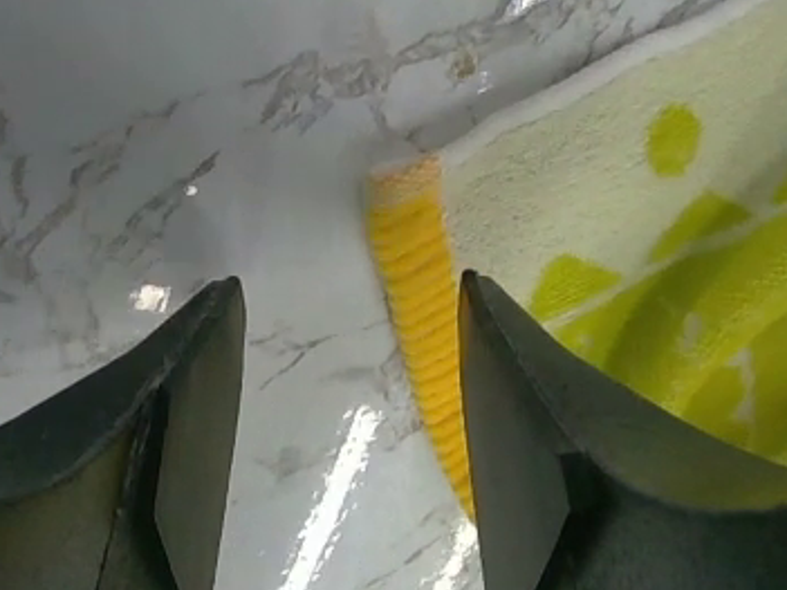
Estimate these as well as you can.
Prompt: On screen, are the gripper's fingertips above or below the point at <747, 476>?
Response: above

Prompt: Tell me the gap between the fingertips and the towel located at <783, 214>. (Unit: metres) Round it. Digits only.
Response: 0.11

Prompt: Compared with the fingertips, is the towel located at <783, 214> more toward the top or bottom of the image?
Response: top

